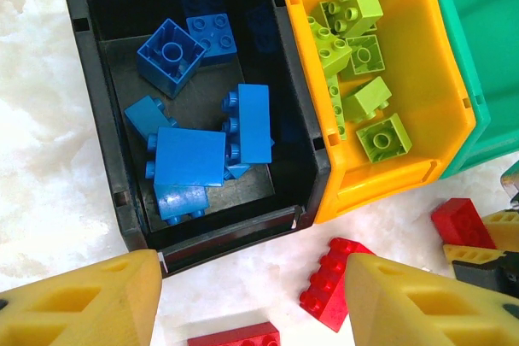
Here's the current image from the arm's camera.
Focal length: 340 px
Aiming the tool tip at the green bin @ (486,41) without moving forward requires 227 millimeters right and 22 millimeters up.
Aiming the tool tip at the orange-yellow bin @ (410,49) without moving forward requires 123 millimeters right and 25 millimeters up.
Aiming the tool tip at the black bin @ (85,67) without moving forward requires 83 millimeters left and 35 millimeters up.
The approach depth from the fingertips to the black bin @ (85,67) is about 96 millimeters.
